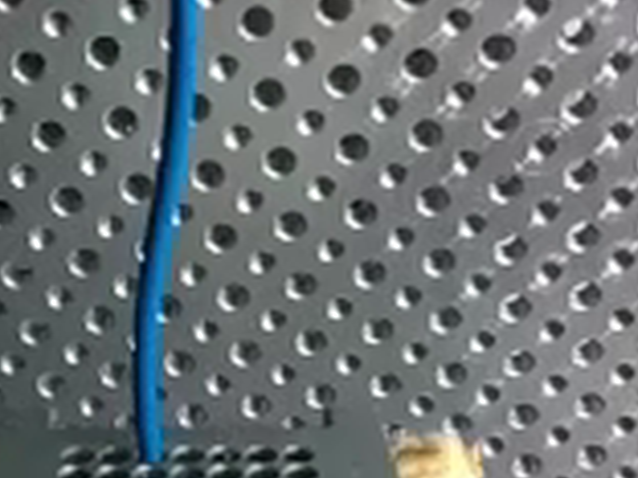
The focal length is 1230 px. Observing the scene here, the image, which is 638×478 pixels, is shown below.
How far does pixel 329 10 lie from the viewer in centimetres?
32.4

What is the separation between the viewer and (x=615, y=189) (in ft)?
1.174

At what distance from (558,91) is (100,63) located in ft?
0.397

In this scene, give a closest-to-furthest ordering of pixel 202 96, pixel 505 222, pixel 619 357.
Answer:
pixel 202 96 < pixel 505 222 < pixel 619 357

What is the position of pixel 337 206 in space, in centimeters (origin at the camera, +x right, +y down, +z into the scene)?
(0.5, -0.9, 34.7)

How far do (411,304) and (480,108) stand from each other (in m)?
0.063

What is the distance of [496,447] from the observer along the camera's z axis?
396mm

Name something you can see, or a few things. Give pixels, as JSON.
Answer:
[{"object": "blue cable", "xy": [177, 120]}]

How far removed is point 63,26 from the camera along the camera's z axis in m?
0.318

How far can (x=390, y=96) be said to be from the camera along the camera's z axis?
0.336 meters

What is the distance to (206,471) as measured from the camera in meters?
0.115

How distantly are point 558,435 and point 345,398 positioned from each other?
7.1 centimetres

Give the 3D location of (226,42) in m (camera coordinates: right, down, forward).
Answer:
(-0.024, -0.051, 0.321)

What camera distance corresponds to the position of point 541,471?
40.1 centimetres

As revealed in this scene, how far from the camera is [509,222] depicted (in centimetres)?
35.5

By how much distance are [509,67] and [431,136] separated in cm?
2.7

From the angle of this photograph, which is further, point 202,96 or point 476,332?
point 476,332
